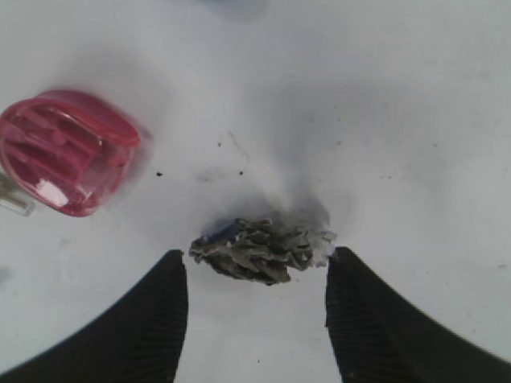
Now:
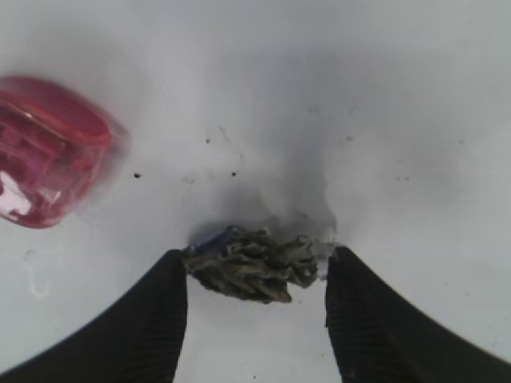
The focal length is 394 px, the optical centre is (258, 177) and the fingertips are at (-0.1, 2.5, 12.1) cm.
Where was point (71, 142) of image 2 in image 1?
[107, 142]
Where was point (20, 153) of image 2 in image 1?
[66, 152]
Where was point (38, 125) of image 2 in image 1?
[80, 128]
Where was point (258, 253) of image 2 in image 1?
[262, 240]
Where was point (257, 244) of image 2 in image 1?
[261, 231]
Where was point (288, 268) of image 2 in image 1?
[287, 253]
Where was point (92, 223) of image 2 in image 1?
[119, 216]
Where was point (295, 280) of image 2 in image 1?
[294, 263]
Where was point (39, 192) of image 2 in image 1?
[79, 187]
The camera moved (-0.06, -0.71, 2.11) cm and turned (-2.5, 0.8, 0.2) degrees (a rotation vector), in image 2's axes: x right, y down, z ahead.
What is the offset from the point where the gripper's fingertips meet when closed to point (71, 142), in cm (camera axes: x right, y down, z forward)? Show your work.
Match in image 1: (107, 142)
Lens distortion: small
Without the rotation = (107, 142) rotated by (2.5, -0.8, -0.2) degrees = (100, 125)
Shift in x = 100 - 71 = 29 px
Pixels from centre = 100 - 258 = -158 px
Depth = (focal length · move right - pixels from centre · move ahead) / shift = (394 · (-0.06) - (-158) · 2.11) / 29 = (-23.64 - (-333.38)) / 29 = 309.74 / 29 = 10.7 cm
Right of the camera = (x - centre x) · depth / focal length = (71 - 258) · 10.7 / 394 = -5.1 cm
Down from the camera = (y - centre y) · depth / focal length = (142 - 177) · 10.7 / 394 = -1.0 cm
Offset = (right, down, depth) - fingertips = (-5.1, -1.0, 10.7) - (-0.1, 2.5, 12.1) = (-5.0, -3.5, -1.4) cm
Between the fingers? no
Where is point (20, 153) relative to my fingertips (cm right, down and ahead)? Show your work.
Match in image 1: (66, 152)
Lens distortion: small
Without the rotation = (66, 152) rotated by (2.5, -0.8, -0.2) degrees = (58, 135)
Shift in x = 58 - 20 = 38 px
Pixels from centre = 58 - 258 = -200 px
Depth = (focal length · move right - pixels from centre · move ahead) / shift = (394 · (-0.06) - (-200) · 2.11) / 38 = (-23.64 - (-422)) / 38 = 398.36 / 38 = 10.5 cm
Right of the camera = (x - centre x) · depth / focal length = (20 - 258) · 10.5 / 394 = -6.3 cm
Down from the camera = (y - centre y) · depth / focal length = (153 - 177) · 10.5 / 394 = -0.6 cm
Offset = (right, down, depth) - fingertips = (-6.3, -0.6, 10.5) - (-0.1, 2.5, 12.1) = (-6.2, -3.1, -1.6) cm
Between the fingers? no
